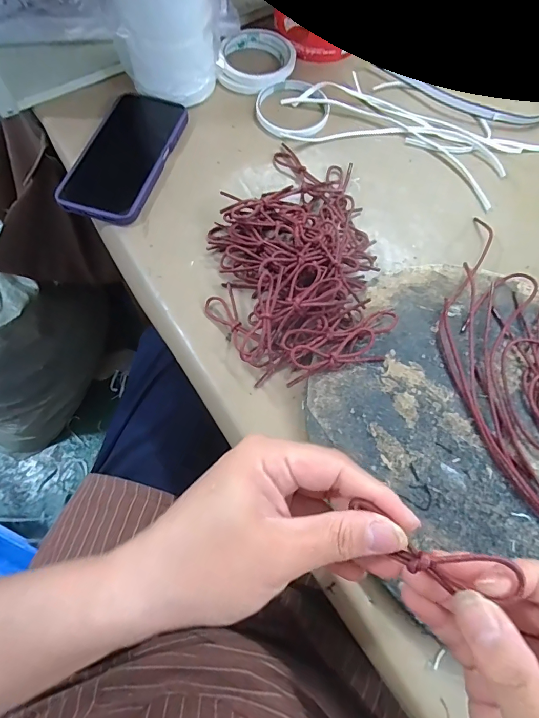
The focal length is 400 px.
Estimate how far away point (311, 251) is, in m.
0.34
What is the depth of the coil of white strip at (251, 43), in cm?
47.5
